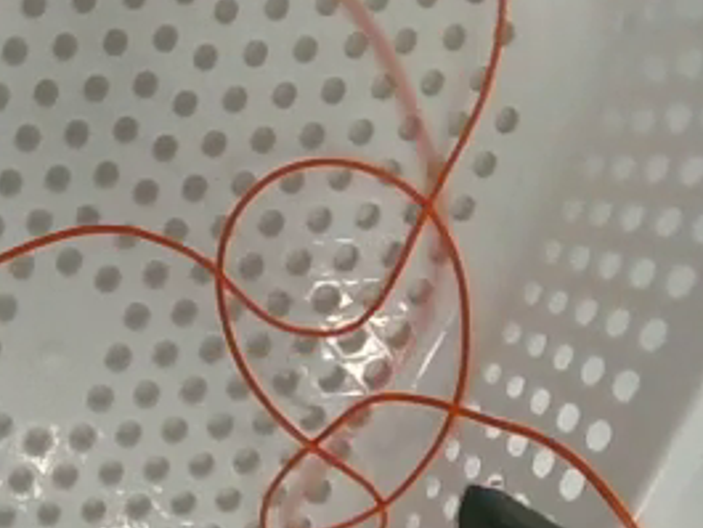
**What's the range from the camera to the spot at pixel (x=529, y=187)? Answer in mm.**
About 277 mm from the camera.

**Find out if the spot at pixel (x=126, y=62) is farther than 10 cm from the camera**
yes

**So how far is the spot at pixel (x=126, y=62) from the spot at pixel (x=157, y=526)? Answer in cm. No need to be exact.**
They're about 12 cm apart.

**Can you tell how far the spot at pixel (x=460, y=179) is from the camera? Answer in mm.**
Its depth is about 276 mm.

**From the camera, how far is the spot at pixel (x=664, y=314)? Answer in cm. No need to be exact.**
About 22 cm from the camera.

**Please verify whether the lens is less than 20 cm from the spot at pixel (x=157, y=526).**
no

